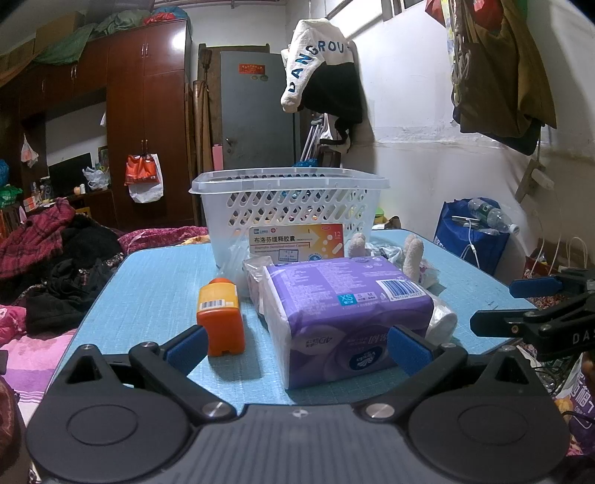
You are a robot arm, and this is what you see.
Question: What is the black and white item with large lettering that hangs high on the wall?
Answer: It is a garment with printed lettering.

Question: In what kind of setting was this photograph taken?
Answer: A cluttered indoor living space.

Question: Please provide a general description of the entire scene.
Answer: Black gripper jaws extend into the foreground before a light blue table holding a purple package, an orange bottle, a box and a translucent plastic basket. Clothes and fabrics are piled on the left, while other garments and bags hang around the room. A tall dark brown wardrobe and a grey door stand in the background.

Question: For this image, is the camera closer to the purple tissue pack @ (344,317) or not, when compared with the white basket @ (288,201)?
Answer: yes

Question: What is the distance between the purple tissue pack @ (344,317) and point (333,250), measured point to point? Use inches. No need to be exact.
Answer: approx. 7 inches

